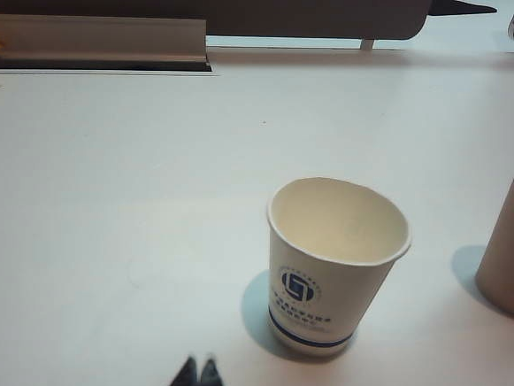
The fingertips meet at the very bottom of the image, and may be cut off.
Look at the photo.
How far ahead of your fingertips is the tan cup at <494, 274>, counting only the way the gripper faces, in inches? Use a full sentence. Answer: In the pointing direction, the distance still to close between the jaws and the tan cup at <494, 274> is 6.0 inches.
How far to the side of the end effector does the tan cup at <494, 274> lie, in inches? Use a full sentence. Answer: The off-center distance of the tan cup at <494, 274> from the gripper centerline is 7.0 inches right.
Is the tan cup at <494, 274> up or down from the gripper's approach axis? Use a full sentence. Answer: To aim directly at the tan cup at <494, 274>, the end effector must shift, in its own frame, down.
